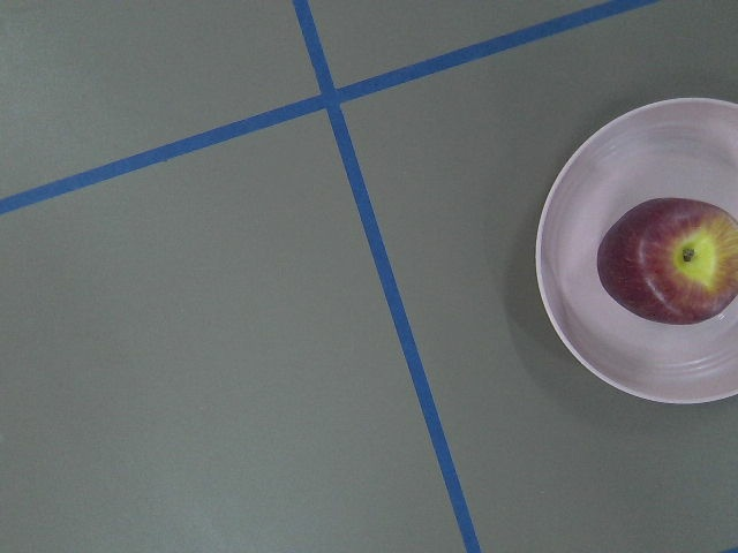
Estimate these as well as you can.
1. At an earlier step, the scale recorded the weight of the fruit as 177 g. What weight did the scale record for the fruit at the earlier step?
177 g
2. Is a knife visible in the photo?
No, there is no knife.
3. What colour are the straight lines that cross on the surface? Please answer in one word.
Blue
4. Estimate depth: the apple at pixel (671, 259).
30.4cm
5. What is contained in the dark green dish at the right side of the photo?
The dish is pale pink, not dark green; it contains an apple.
